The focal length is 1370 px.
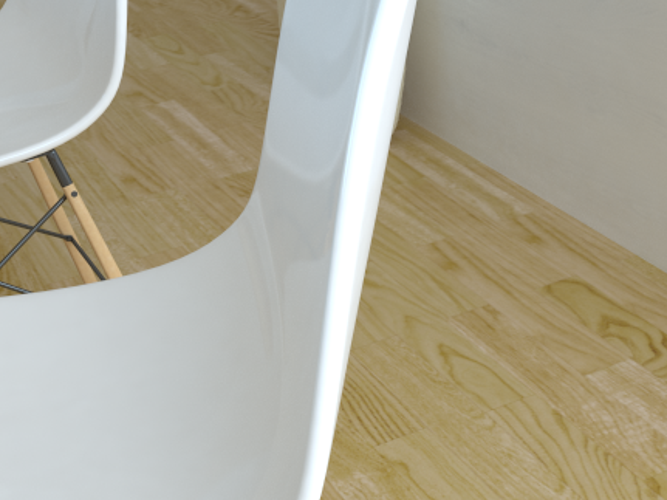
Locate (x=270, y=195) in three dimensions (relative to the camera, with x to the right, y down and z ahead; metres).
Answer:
(-0.05, -0.04, 1.05)

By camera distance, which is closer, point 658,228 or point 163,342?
point 163,342

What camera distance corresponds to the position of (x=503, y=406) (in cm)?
174

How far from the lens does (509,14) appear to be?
7.26ft

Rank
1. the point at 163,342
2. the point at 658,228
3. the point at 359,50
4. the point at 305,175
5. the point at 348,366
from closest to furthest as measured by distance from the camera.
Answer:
1. the point at 359,50
2. the point at 305,175
3. the point at 163,342
4. the point at 348,366
5. the point at 658,228

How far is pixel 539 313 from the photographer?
1941mm

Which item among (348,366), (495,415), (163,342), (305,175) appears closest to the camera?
(305,175)

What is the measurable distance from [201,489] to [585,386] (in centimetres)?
98

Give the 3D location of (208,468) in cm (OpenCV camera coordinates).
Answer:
(-8, 14, 89)

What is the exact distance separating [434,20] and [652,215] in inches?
25.4

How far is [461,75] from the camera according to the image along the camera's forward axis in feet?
7.93

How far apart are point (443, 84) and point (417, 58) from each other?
10 centimetres

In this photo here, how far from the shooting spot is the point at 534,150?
226cm

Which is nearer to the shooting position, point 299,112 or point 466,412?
point 299,112

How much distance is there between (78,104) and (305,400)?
70 cm

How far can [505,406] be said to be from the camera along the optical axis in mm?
1740

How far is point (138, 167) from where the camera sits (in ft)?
8.40

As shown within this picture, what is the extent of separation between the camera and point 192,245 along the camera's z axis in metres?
2.24

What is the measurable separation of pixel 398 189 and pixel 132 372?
1390 mm

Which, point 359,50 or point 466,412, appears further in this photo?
point 466,412

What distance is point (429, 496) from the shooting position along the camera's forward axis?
159 centimetres

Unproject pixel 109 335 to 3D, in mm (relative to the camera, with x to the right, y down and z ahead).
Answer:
(-171, 65, 1053)

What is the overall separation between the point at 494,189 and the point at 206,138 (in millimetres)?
630
